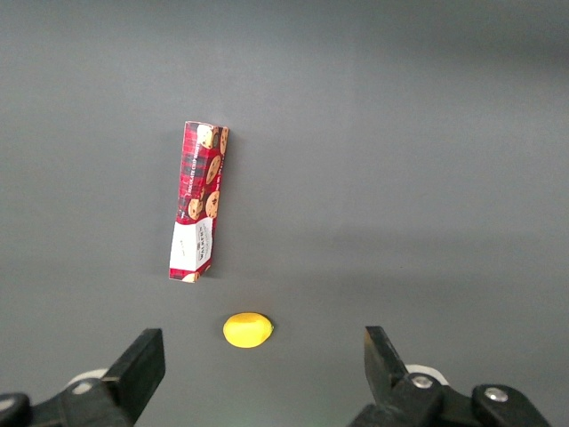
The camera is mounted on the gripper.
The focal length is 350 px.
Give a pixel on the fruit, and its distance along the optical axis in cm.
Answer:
(247, 330), 56.9 centimeters
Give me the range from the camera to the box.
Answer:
Approx. 50.1 centimeters.
